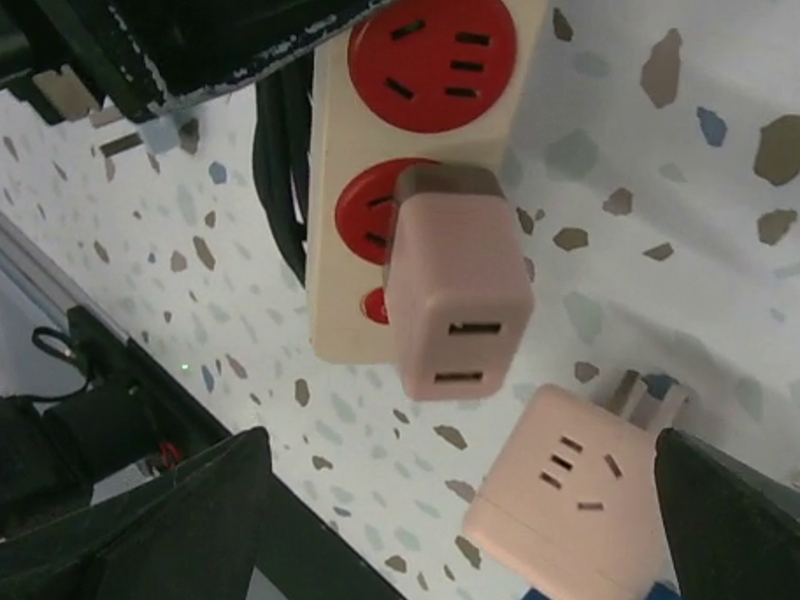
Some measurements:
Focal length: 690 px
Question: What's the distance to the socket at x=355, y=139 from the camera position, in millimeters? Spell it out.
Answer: One hundred sixty-two millimetres.

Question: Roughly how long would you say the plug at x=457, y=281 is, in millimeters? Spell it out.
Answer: Fifty-seven millimetres.

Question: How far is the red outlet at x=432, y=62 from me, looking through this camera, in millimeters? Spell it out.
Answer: One hundred forty-eight millimetres.

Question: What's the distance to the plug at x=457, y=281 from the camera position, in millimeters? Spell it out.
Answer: One hundred forty-six millimetres.

